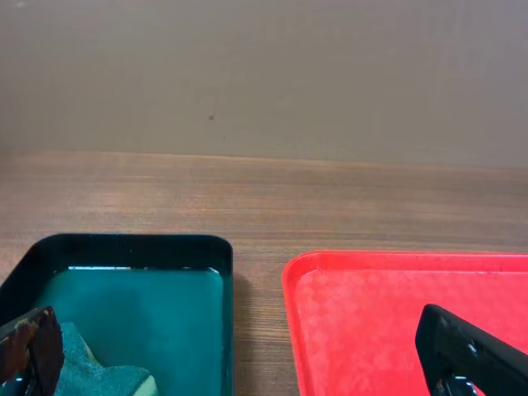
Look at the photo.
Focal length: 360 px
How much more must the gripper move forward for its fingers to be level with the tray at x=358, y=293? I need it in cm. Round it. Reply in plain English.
The fingertips would come level with the tray at x=358, y=293 after a forward move of 19 centimetres.
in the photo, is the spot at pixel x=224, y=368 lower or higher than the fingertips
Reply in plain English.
In the photo, the spot at pixel x=224, y=368 appears lower than the fingertips.
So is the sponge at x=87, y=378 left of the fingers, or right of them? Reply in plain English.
The sponge at x=87, y=378 lies to the gripper's left.
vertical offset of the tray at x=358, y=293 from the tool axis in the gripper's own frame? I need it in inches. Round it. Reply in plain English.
The TCP, moving up or down in the gripper's own frame to center on the tray at x=358, y=293, needs to go 6 inches down.
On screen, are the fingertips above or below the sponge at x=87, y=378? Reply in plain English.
In the image, the fingertips are above the sponge at x=87, y=378.
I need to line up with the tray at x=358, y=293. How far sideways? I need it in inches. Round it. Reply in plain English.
The arm's lateral step to align the jaws with the tray at x=358, y=293 is 4 inches to the right.
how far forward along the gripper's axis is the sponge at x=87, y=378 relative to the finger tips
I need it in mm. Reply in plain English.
The remaining forward travel before the fingers are even with the sponge at x=87, y=378 is 82 millimetres.
